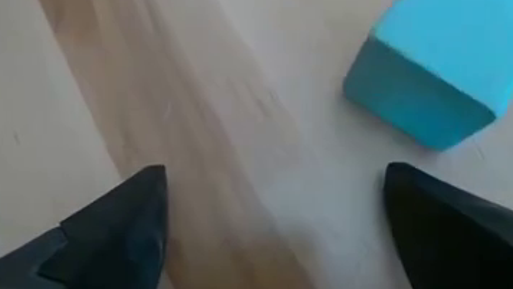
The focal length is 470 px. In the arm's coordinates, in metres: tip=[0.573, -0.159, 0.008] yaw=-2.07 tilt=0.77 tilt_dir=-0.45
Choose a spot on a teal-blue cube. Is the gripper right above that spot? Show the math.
Teal-blue cube: pixel (450, 52)
Spot straight below the gripper: (284, 187)
Offset right in the picture: about 0.031 m
Offset up in the picture: about 0.018 m
Picture right, in the arm's axes = (cos(yaw), sin(yaw)) = (cos(-2.07), sin(-2.07)) = (-0.479, -0.878)
Picture up, in the arm's axes = (-sin(yaw), cos(yaw)) = (0.878, -0.479)
Move = offset right * picture right + offset up * picture up = 0.031 * (-0.479, -0.878) + 0.018 * (0.878, -0.479) = (0.001, -0.036) m
Target = tip + move = (0.573, -0.159) + (0.001, -0.036) = (0.574, -0.195) m
Length of the move = sqrt(0.001^2 + (-0.036)^2) = 0.036 m
Lined up (within 0.02 m)? 0.036 >= 0.02, so no
